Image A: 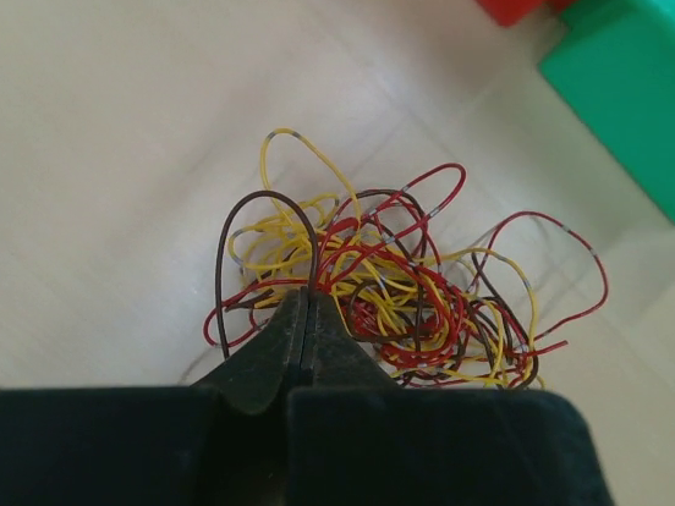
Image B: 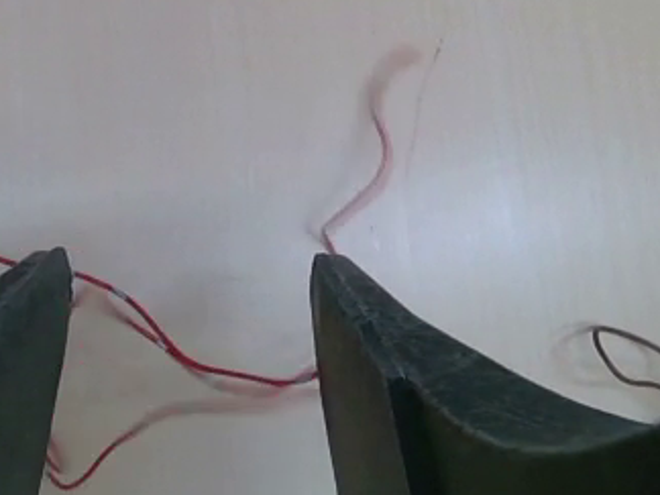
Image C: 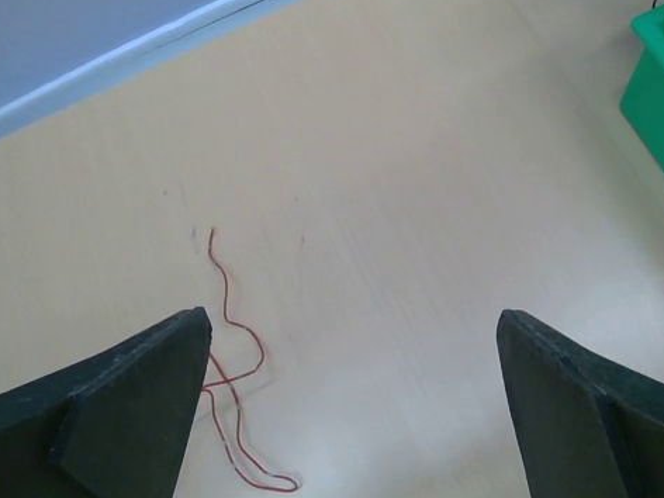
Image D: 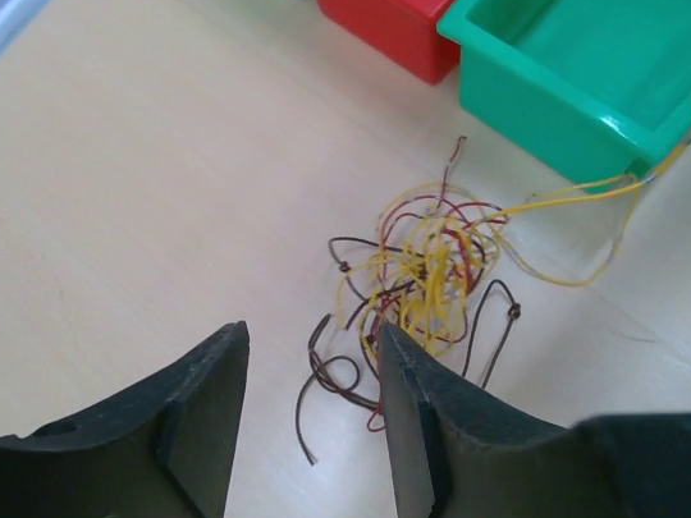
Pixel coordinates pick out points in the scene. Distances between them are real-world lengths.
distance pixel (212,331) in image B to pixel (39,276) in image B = 4.6 in
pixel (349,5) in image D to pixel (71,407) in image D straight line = 12.2 in
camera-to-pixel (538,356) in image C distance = 4.5 in
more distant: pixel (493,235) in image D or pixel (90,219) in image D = pixel (90,219) in image D
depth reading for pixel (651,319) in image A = 8.8 in
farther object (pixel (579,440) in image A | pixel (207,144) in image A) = pixel (207,144) in image A
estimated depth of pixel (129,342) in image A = 7.8 in
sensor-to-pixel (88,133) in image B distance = 9.0 in
